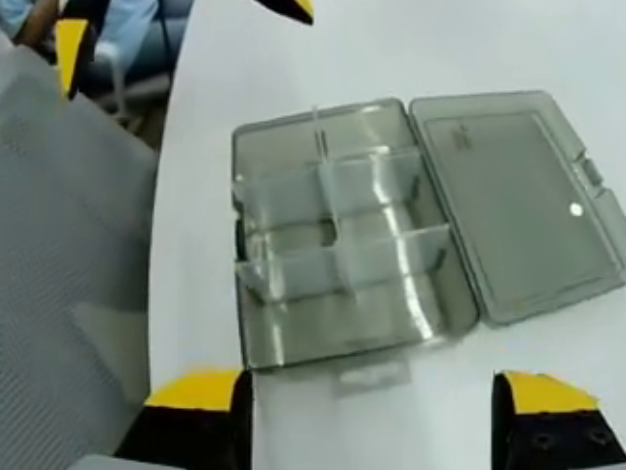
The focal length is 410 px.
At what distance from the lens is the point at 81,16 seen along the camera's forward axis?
169 mm

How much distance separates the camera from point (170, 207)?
0.970ft

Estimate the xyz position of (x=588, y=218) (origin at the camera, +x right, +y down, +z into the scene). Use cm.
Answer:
(17.1, -0.7, 21.4)

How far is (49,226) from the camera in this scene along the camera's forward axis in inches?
9.38

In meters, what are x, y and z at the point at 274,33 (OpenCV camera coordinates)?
(-0.046, -0.210, 0.392)

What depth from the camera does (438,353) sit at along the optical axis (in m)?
0.214

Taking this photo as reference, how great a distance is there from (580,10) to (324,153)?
38.3 cm

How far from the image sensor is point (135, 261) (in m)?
0.293

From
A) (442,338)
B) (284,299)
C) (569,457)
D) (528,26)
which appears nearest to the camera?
(569,457)

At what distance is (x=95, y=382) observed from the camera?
219 mm

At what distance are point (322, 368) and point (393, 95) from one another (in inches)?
8.78

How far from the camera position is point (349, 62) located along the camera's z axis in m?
0.349

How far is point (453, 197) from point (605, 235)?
0.102m

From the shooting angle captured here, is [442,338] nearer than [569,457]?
No

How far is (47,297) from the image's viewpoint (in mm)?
224

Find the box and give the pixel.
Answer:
[334,235]

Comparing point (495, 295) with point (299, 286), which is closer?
point (495, 295)

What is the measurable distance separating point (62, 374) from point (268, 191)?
17.4 centimetres
